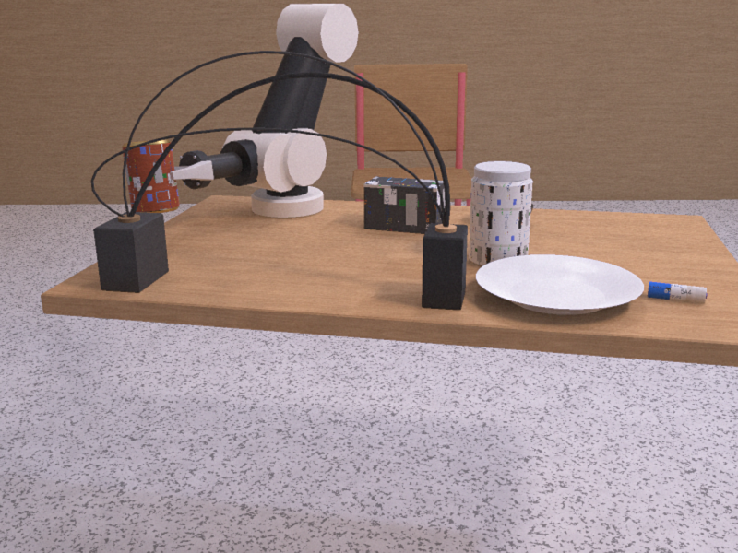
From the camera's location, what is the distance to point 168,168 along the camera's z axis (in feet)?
3.96

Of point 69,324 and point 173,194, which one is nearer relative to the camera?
point 173,194

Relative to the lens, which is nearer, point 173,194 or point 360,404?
point 173,194

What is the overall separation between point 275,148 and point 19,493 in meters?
1.06

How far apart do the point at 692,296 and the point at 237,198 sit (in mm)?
909

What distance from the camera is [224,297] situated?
1.04 m

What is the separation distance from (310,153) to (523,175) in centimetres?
46.1

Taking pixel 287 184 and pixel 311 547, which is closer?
pixel 287 184

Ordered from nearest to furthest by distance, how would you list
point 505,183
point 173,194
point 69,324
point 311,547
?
point 505,183 < point 173,194 < point 311,547 < point 69,324

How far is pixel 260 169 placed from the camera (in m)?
1.35

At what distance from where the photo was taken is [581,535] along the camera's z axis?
164.2 cm

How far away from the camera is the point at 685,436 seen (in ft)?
6.60

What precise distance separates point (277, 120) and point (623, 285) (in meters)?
0.68

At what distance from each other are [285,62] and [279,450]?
1.00 meters

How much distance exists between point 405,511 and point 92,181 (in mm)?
1033

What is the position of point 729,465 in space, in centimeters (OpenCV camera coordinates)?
(86.9, 45.7, 188.3)

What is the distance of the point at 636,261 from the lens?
117.1 centimetres

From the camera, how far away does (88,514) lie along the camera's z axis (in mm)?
1721

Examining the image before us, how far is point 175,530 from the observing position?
166.7 cm

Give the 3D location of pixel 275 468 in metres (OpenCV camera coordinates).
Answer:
(-0.226, 0.465, 1.887)

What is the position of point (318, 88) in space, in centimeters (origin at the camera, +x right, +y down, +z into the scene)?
(-9.2, -34.4, 142.2)

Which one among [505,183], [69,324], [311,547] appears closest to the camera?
[505,183]

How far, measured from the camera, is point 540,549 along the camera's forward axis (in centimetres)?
159.8
